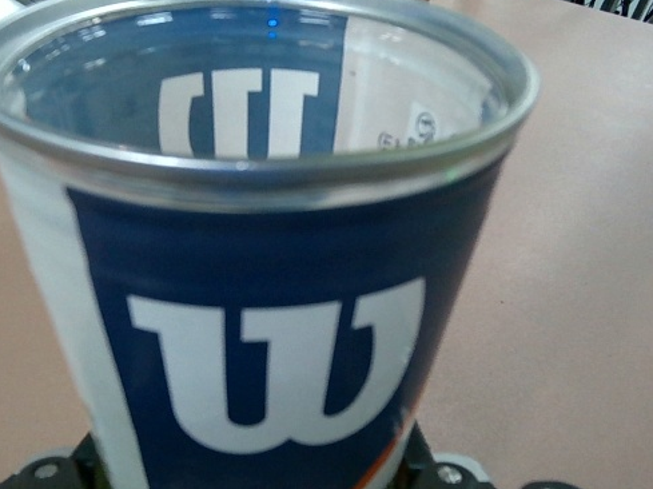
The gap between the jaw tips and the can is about 0.130 m.
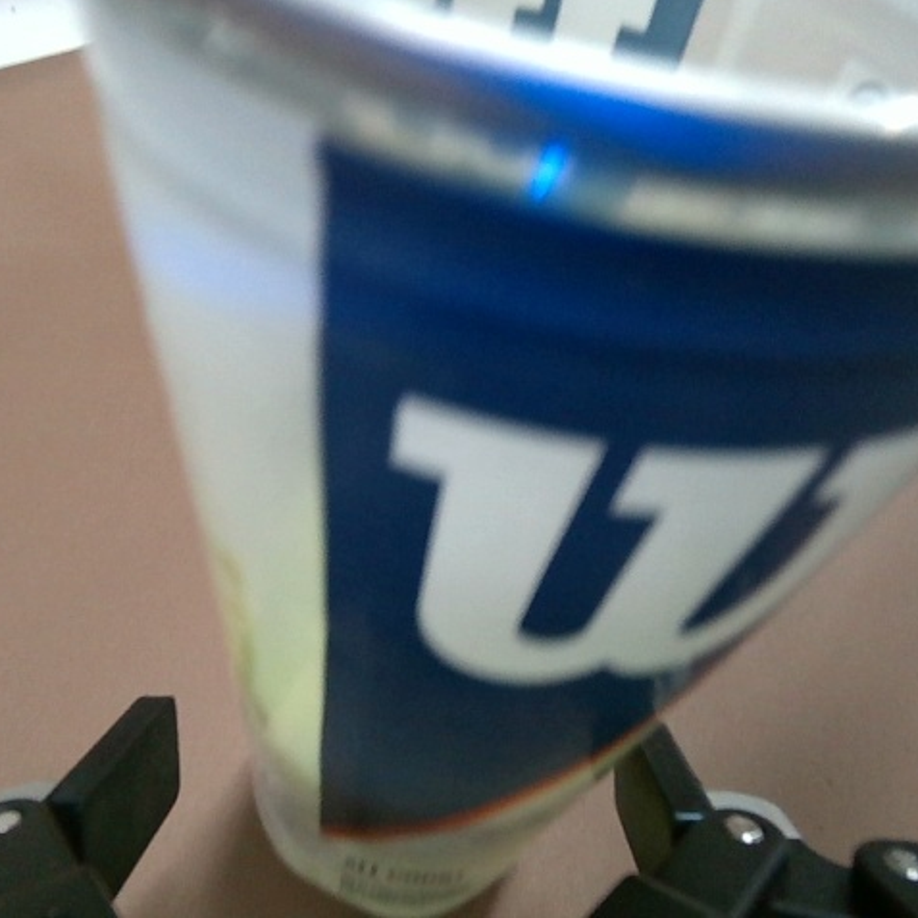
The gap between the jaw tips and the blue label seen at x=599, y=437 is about 0.109 m.
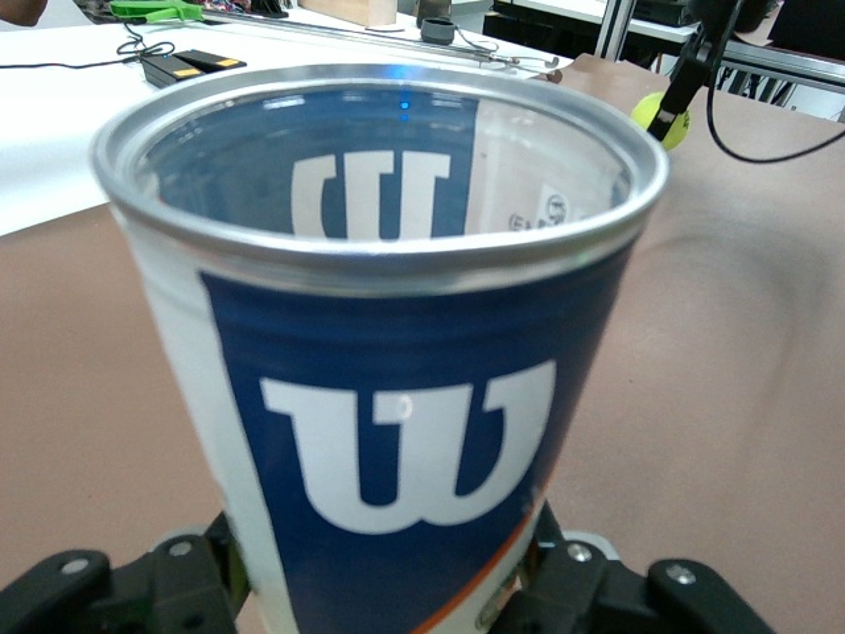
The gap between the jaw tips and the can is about 0.128 m.
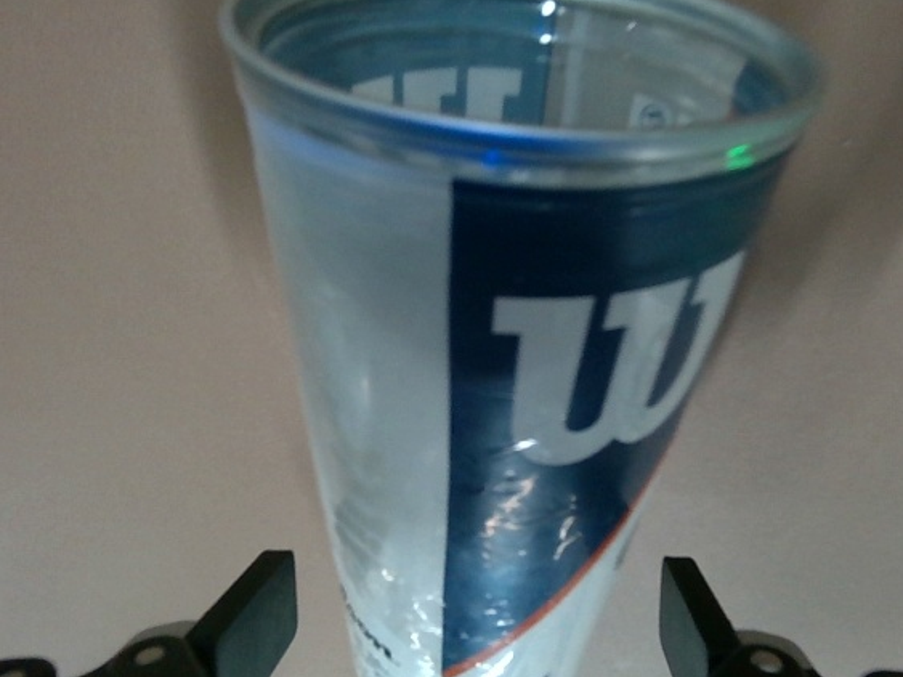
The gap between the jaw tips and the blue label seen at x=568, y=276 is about 0.112 m.
